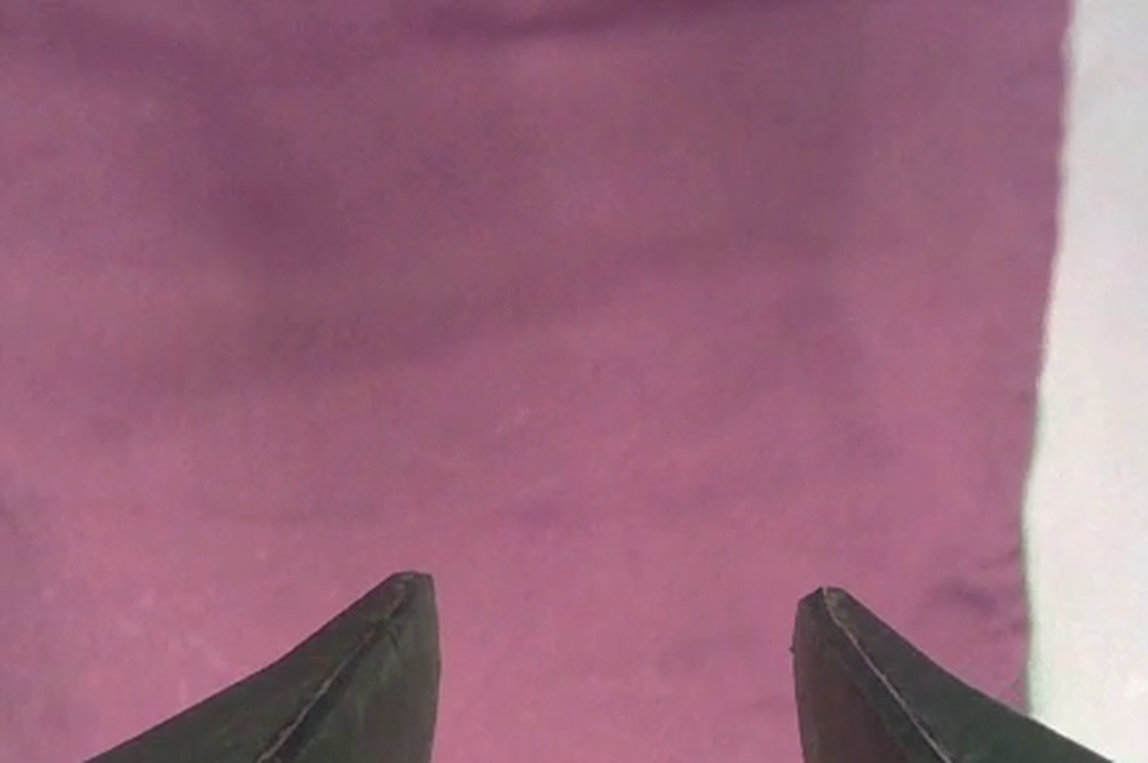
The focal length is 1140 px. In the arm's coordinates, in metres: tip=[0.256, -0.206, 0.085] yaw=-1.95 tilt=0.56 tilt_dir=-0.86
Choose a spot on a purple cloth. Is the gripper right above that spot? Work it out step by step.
Purple cloth: pixel (228, 223)
Where the gripper would land: (505, 428)
Gap right in the picture ≈ -0.045 m
Gap up in the picture ≈ 0.041 m
Picture right, in the arm's axes = (cos(yaw), sin(yaw)) = (cos(-1.95), sin(-1.95)) = (-0.370, -0.929)
Picture up, in the arm's axes = (-sin(yaw), cos(yaw)) = (0.929, -0.370)
Move = gap right × picture right + gap up × picture up = -0.045 × (-0.370, -0.929) + 0.041 × (0.929, -0.370) = (0.055, 0.027) m
New position = tip + move = (0.256, -0.206) + (0.055, 0.027) = (0.311, -0.179) m
Length of the move = √(0.055² + 0.027²) = 0.061 m
Lined up (within 0.02 m)? 0.061 ≥ 0.02, so no
